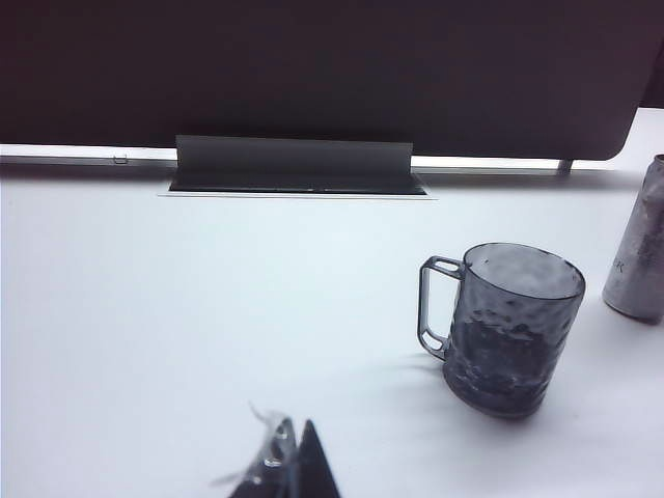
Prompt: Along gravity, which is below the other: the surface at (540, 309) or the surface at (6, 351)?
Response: The surface at (6, 351)

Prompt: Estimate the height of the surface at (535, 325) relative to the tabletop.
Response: 7.8 centimeters

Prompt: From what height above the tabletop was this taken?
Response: 24.2 centimeters

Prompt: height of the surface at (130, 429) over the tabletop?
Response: 0.0 centimeters

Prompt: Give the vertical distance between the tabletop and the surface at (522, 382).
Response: 3.2 centimeters

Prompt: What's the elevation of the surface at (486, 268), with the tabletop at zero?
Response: 8.1 centimeters

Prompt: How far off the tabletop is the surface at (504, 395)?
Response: 2.0 centimeters

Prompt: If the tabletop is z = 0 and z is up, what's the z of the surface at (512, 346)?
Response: 5.9 centimeters

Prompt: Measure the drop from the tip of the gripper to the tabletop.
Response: 16.4 centimeters

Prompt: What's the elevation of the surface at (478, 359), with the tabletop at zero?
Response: 4.0 centimeters

